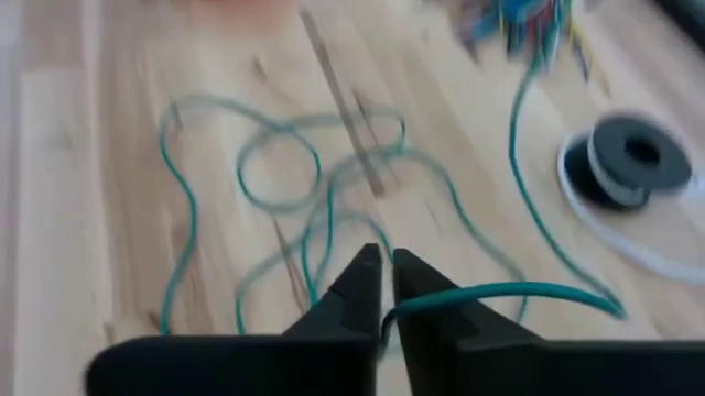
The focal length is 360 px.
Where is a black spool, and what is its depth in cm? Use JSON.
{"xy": [625, 163], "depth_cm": 23.8}
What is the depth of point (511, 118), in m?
0.291
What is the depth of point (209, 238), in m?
0.228
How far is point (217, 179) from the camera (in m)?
0.246
